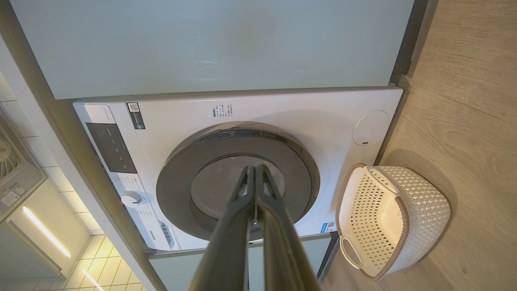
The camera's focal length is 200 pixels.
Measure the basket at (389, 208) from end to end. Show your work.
Real size ~ 32.4 cm
Opposite edges: (349, 263), (416, 173)
Size in pixels = sqrt((416 - 349)**2 + (263 - 173)**2) = 112 px
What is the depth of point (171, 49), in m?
0.399
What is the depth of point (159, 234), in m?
0.692
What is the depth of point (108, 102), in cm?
43.1
